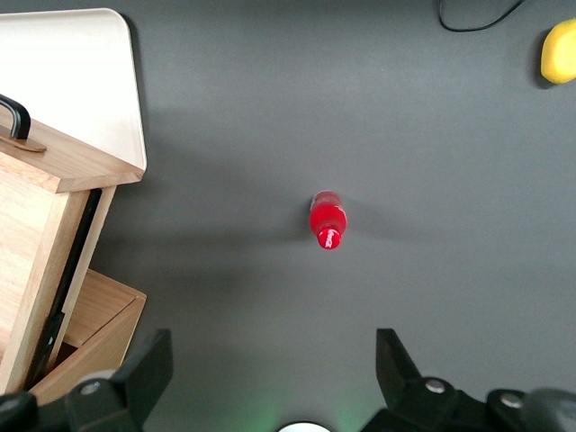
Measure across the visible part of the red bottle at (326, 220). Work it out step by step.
True size ≈ 5.0 cm
Endpoints: (309, 220), (346, 220)
Apparent size = 346 - 309 = 37 px
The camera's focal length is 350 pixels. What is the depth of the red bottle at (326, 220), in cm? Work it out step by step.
Distance = focal length * true size / apparent size = 350 * 5.0 / 37 = 47.3 cm
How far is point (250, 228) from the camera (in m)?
0.61
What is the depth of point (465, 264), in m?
0.60
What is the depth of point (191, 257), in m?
0.63
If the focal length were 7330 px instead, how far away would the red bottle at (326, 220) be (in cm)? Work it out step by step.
Distance = focal length * true size / apparent size = 7330 * 5.0 / 37 = 990.5 cm
